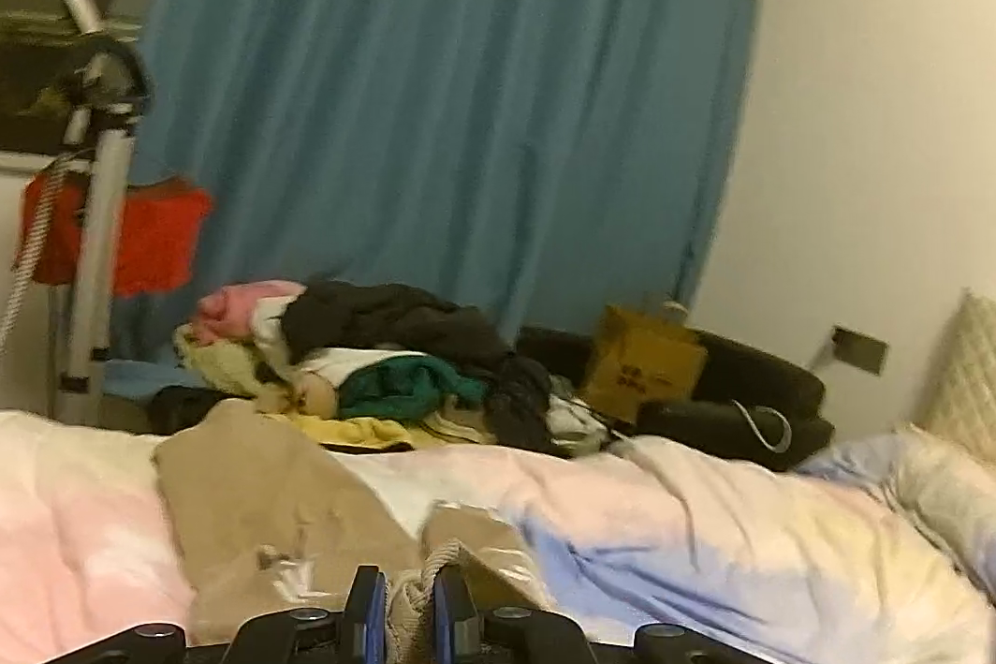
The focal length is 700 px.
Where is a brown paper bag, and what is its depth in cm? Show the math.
Pixel: (644, 360)
Endpoints: (592, 354), (695, 383)
Size in the image = √((695 − 592)² + (383 − 354)²) = 107 px
Physical size ≈ 28.7 cm
Depth = focal length × physical size ÷ size in the image = 700 × 28.7 ÷ 107 = 187.8 cm
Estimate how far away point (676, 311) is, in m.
1.797
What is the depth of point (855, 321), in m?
1.554
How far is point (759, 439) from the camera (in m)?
1.344
